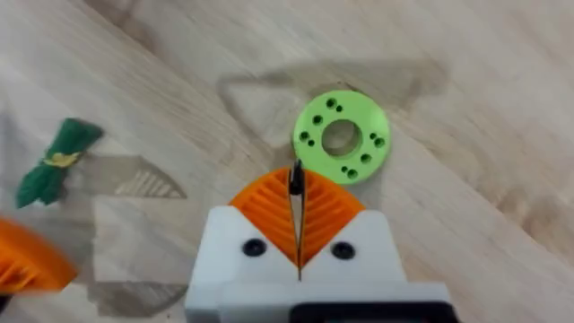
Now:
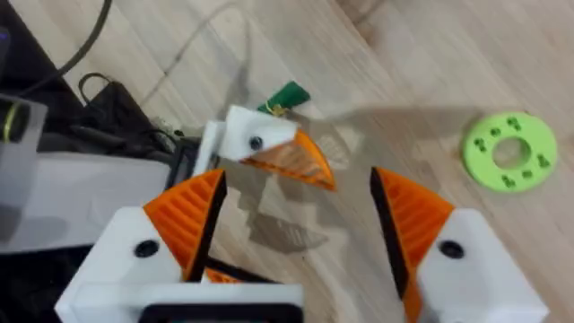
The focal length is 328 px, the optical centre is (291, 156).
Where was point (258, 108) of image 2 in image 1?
[40, 160]
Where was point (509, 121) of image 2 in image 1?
[330, 103]
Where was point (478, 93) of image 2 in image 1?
[291, 76]
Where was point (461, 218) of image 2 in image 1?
on the gripper
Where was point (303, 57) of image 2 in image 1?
[73, 83]
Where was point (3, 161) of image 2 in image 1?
out of view
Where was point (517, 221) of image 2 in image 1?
[378, 206]
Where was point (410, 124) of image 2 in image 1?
[229, 131]
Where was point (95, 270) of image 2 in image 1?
on the gripper
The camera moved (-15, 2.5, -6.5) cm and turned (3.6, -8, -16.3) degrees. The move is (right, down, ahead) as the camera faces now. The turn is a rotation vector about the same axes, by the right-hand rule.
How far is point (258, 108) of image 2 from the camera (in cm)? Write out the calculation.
In image 1: (40, 160)
Lens distortion: small
Corrected for the turn = (40, 160) rotated by (-3.6, 8, 16.3) degrees = (111, 121)
Shift in x = 111 - 258 = -147 px
Pixels from centre = 111 - 291 = -180 px
Depth = (focal length * move right - pixels from centre * move ahead) / shift = (328 * (-15) - (-180) * (-6.5)) / (-147) = (-4920 - 1170) / (-147) = -6090 / (-147) = 41.4 cm
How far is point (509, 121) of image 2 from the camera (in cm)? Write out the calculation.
In image 1: (330, 103)
Lens distortion: small
Corrected for the turn = (330, 103) rotated by (-3.6, 8, 16.3) degrees = (387, 142)
Shift in x = 387 - 509 = -122 px
Pixels from centre = 387 - 291 = 96 px
Depth = (focal length * move right - pixels from centre * move ahead) / shift = (328 * (-15) - 96 * (-6.5)) / (-122) = (-4920 - (-624)) / (-122) = -4296 / (-122) = 35.2 cm
